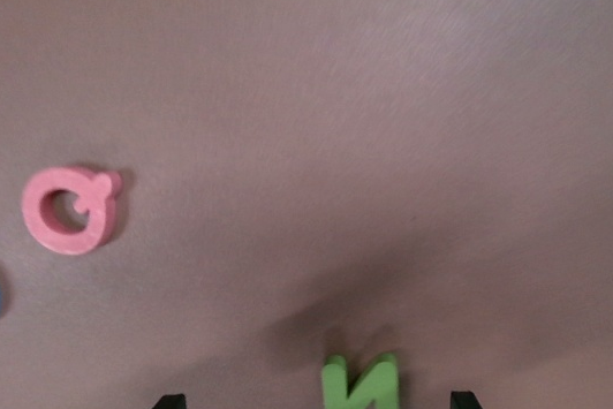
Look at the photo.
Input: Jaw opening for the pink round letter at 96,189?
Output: 3.3 centimeters wide.
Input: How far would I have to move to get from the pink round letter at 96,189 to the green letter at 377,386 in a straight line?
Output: Around 12.8 centimeters.
